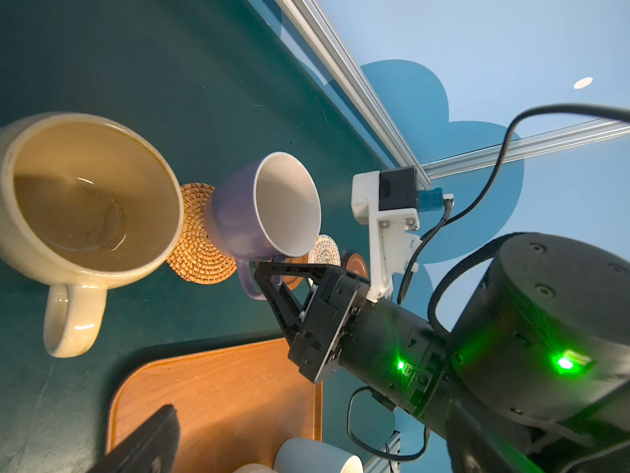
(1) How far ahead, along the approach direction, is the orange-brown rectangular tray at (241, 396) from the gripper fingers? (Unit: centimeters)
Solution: About 16.3 centimeters along the axis.
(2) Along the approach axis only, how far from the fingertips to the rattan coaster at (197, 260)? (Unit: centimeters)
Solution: It's 19.5 centimeters.
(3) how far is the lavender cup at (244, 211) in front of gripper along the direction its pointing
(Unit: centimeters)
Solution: Estimated 14.1 centimeters.
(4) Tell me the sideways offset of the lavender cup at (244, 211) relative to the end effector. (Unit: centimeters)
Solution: That's 5.1 centimeters to the left.
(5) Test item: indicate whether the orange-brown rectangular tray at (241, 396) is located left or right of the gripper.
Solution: The orange-brown rectangular tray at (241, 396)? left.
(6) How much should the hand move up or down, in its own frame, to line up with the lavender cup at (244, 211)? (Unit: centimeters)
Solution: In gripper coordinates, the vertical correction needed to align with the lavender cup at (244, 211) is 2.5 centimeters up.
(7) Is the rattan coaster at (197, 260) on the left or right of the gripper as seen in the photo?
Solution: Left, I think.
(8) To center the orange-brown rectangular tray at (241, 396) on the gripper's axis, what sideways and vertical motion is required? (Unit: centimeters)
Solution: Shift 8.4 centimeters to the left and 20.2 centimeters down.
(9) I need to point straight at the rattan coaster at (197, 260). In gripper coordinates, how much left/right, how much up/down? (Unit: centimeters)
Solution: The sideways and vertical offset from the gripper's axis to the rattan coaster at (197, 260) is 12.0 centimeters to the left and 4.2 centimeters down.
